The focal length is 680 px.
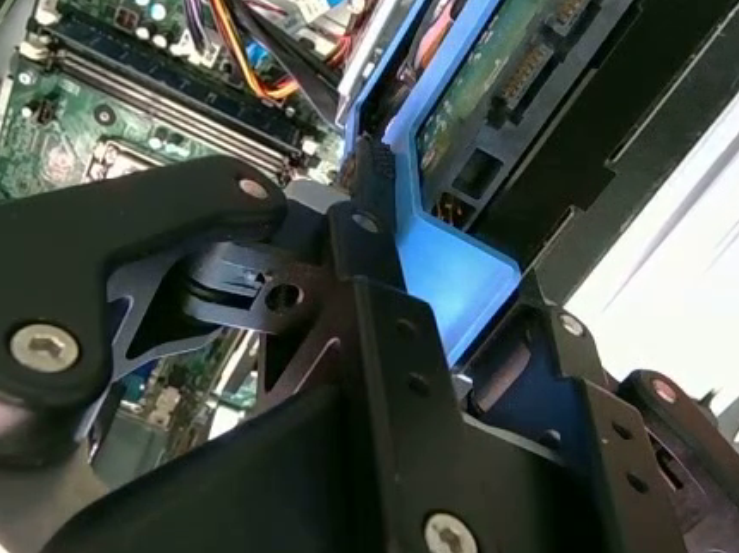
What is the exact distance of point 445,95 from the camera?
0.151 metres

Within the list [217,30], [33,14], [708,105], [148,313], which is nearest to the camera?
[148,313]

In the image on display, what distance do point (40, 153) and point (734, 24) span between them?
34.9cm

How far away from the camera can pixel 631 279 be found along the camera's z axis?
1.446ft

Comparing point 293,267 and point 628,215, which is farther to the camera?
point 628,215

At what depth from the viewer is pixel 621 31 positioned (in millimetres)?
120

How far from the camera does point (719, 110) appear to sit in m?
0.203

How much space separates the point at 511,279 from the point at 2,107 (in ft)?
1.150

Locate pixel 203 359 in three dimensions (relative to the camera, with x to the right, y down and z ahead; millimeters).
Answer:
(-111, 56, 461)

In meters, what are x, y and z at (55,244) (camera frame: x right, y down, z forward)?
(-0.037, -0.004, 0.080)

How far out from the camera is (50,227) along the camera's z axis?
0.267ft

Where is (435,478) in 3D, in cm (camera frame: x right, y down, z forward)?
(0.7, 2.1, 7.1)

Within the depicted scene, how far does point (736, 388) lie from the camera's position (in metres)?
0.488

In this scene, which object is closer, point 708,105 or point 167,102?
point 708,105

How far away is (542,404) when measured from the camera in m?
0.108

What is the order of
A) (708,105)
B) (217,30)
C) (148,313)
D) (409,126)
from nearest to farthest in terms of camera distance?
(148,313)
(409,126)
(708,105)
(217,30)

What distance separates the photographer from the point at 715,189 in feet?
1.331

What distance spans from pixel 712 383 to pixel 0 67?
50.3cm

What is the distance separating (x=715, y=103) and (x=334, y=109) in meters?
0.153

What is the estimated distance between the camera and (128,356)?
0.099 metres

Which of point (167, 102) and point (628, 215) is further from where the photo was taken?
point (167, 102)

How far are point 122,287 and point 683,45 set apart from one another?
0.335ft

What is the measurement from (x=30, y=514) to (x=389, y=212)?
0.084 metres
